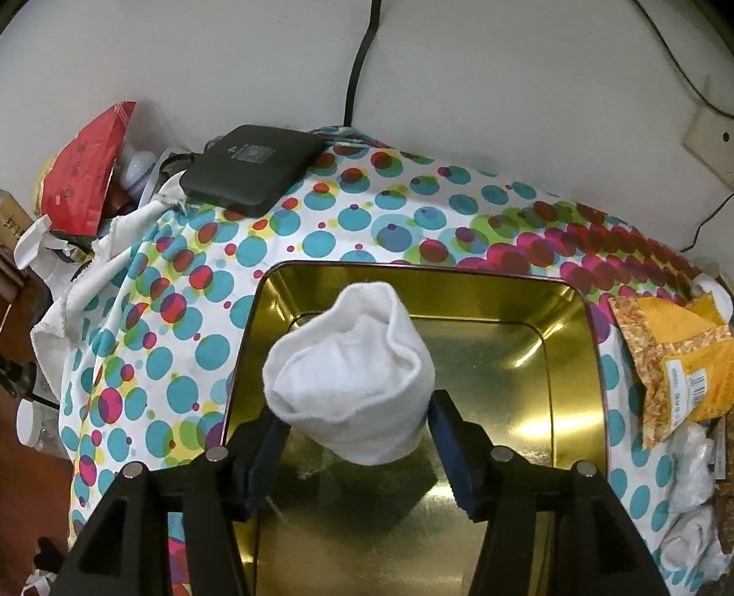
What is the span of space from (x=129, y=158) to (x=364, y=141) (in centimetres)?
30.0

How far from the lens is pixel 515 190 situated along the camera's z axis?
235mm

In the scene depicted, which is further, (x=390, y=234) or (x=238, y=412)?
(x=390, y=234)

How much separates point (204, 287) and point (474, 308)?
0.176 metres

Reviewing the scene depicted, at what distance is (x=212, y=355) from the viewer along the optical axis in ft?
0.552

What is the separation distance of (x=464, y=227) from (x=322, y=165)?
134 millimetres

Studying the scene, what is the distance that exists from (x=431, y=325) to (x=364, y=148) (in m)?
0.179

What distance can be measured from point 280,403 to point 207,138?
35.3cm

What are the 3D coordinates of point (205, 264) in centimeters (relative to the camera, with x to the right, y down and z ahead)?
(-11.9, -2.6, 20.0)

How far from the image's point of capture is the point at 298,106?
0.810ft

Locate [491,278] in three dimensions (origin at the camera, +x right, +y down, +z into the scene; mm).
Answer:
(56, -9, 126)

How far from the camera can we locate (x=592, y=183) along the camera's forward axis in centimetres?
21.1

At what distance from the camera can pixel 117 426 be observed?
0.462ft

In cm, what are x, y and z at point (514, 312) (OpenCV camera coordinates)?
(8.1, 0.7, 15.2)

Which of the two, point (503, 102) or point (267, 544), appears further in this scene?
point (503, 102)

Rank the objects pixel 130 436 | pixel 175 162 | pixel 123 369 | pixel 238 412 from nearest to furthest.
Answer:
1. pixel 238 412
2. pixel 130 436
3. pixel 123 369
4. pixel 175 162

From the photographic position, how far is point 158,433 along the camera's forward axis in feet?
0.464

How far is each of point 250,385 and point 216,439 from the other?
64 mm

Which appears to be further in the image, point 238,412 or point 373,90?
point 373,90

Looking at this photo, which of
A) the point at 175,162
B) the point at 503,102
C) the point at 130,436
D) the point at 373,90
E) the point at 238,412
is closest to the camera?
the point at 238,412

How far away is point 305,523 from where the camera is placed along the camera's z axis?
11.6 cm

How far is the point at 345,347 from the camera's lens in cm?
9.5

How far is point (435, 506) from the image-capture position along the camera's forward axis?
0.391 feet
